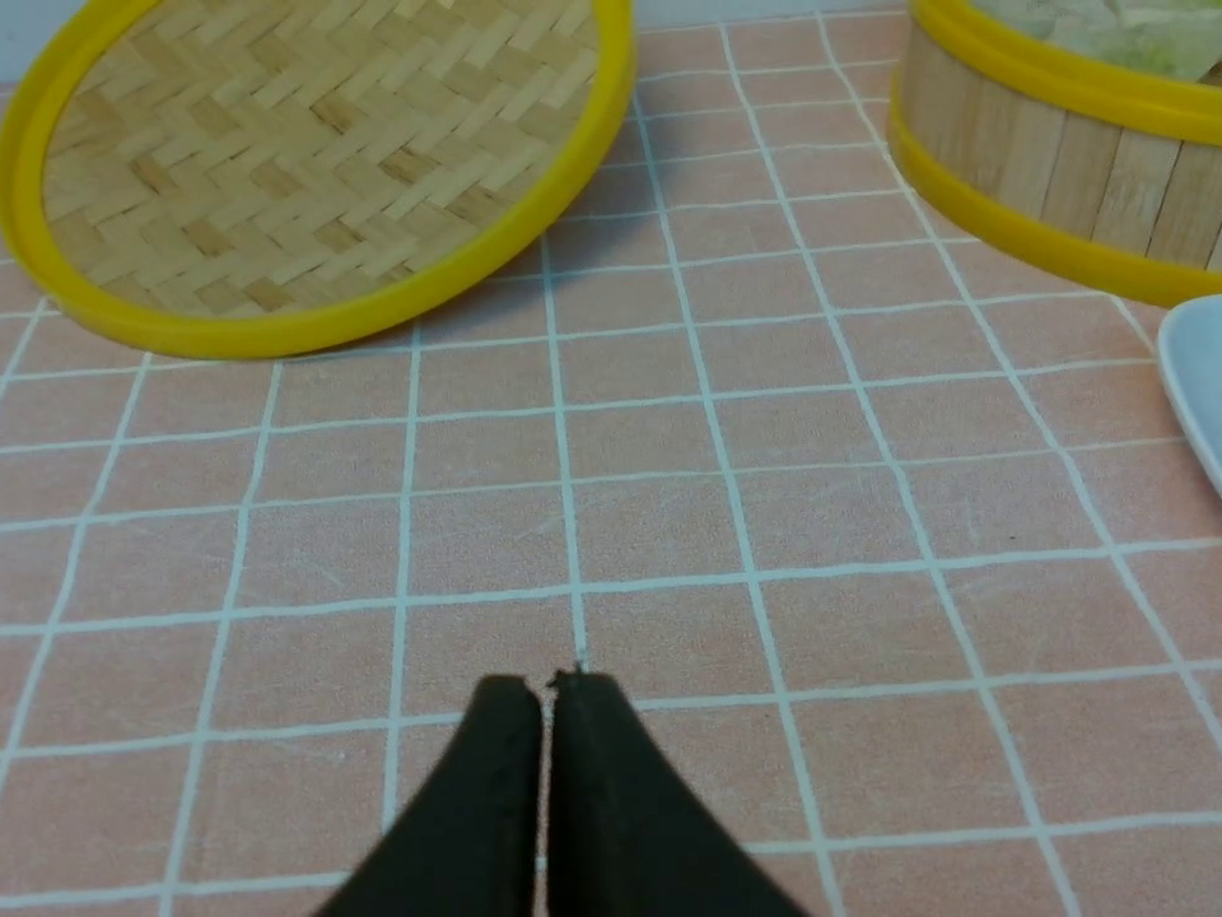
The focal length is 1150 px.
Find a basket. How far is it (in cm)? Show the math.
Pixel: (1101, 191)
Edge pixels: (1081, 281), (1138, 73)
Apparent size = √((1138 - 1081)² + (281 - 73)²) = 216 px
Physical size ≈ 7.0 cm
Depth = focal length × physical size / apparent size = 1150 × 7.0 / 216 = 37.3 cm
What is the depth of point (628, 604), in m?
0.304
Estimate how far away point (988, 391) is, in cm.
35.8
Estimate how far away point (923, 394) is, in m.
0.359
